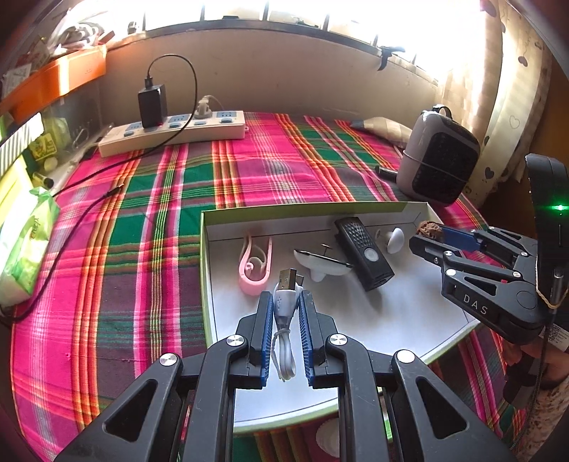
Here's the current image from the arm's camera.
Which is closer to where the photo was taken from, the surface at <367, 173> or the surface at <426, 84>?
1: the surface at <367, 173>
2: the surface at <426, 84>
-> 1: the surface at <367, 173>
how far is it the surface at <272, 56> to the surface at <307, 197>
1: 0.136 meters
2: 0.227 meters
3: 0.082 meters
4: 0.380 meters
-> 4: 0.380 meters
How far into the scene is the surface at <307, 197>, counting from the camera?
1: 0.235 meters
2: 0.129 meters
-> 1: 0.235 meters
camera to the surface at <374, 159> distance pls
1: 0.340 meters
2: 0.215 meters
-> 1: 0.340 meters
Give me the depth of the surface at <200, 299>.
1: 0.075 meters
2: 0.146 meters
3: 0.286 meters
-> 2: 0.146 meters
